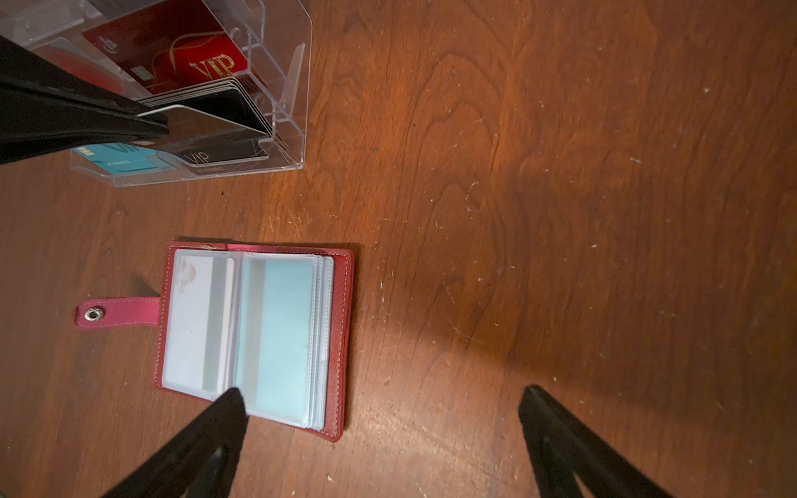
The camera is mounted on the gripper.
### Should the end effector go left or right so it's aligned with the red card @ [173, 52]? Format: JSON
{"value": "left"}

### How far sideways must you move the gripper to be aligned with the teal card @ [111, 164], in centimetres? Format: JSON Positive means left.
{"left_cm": 22.4}

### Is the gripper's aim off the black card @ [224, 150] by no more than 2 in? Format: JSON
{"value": false}

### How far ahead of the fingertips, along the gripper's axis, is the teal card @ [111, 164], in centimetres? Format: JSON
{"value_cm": 17.8}

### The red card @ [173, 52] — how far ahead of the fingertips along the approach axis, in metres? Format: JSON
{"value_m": 0.130}

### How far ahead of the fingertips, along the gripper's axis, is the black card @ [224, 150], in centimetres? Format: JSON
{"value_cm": 13.3}

